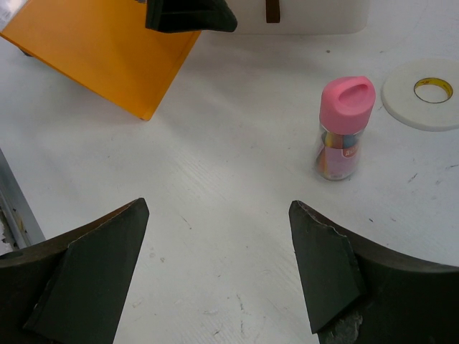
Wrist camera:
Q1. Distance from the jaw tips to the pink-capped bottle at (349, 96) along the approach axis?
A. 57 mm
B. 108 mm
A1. B

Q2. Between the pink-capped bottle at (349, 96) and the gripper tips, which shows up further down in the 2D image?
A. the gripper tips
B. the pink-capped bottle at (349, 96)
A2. A

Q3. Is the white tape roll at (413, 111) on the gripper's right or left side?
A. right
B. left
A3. A

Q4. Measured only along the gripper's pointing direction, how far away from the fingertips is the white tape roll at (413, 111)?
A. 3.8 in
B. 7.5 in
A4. B

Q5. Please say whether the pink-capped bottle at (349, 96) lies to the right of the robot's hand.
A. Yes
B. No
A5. A

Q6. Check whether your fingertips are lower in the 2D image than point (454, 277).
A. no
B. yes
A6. A

